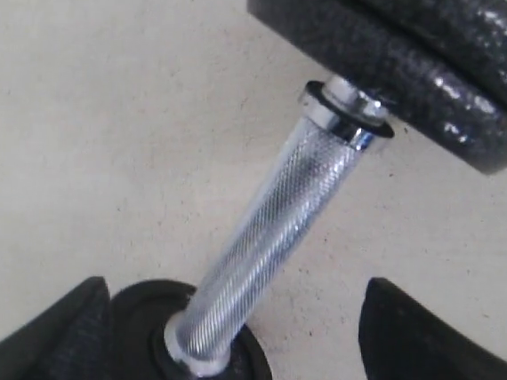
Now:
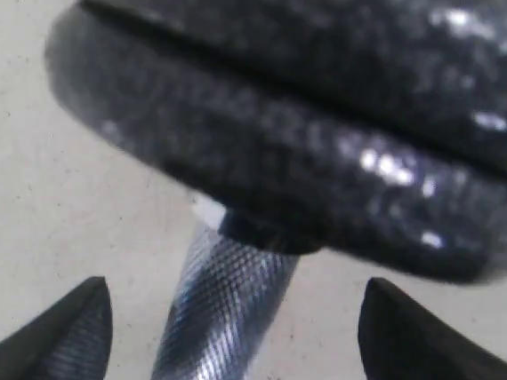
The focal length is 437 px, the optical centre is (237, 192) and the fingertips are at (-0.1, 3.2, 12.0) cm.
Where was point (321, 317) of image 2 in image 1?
[351, 228]
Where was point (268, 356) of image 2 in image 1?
[304, 252]
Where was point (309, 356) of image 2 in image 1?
[334, 257]
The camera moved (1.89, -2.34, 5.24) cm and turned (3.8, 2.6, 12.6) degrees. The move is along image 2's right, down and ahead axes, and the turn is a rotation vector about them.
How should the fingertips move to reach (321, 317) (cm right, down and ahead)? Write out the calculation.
In image 1: (351, 228)
Lens distortion: small
Without the rotation = (351, 228) rotated by (-3.8, -2.6, -12.6) degrees = (339, 233)
Shift in y = 233 - 317 = -84 px
Pixels from centre = 233 - 192 = 41 px
Depth = (focal length * move down - pixels from centre * move ahead) / shift = (437 * (-2.34) - 41 * 5.24) / (-84) = (-1022.58 - 214.84) / (-84) = -1237.42 / (-84) = 14.7 cm
Right of the camera = (x - centre x) * depth / focal length = (321 - 237) * 14.7 / 437 = 2.8 cm
Down from the camera = (y - centre y) * depth / focal length = (317 - 192) * 14.7 / 437 = 4.2 cm
Offset = (right, down, depth) - fingertips = (2.8, 4.2, 14.7) - (-0.1, 3.2, 12.0) = (2.9, 1.0, 2.7) cm
Between the fingers? no
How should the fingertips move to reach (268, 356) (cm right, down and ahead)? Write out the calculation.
In image 1: (304, 252)
Lens distortion: small
Without the rotation = (304, 252) rotated by (-3.8, -2.6, -12.6) degrees = (299, 267)
Shift in y = 267 - 356 = -89 px
Pixels from centre = 267 - 192 = 75 px
Depth = (focal length * move down - pixels from centre * move ahead) / shift = (437 * (-2.34) - 75 * 5.24) / (-89) = (-1022.58 - 393) / (-89) = -1415.58 / (-89) = 15.9 cm
Right of the camera = (x - centre x) * depth / focal length = (268 - 237) * 15.9 / 437 = 1.1 cm
Down from the camera = (y - centre y) * depth / focal length = (356 - 192) * 15.9 / 437 = 6.0 cm
Offset = (right, down, depth) - fingertips = (1.1, 6.0, 15.9) - (-0.1, 3.2, 12.0) = (1.2, 2.8, 3.9) cm
Between the fingers? no
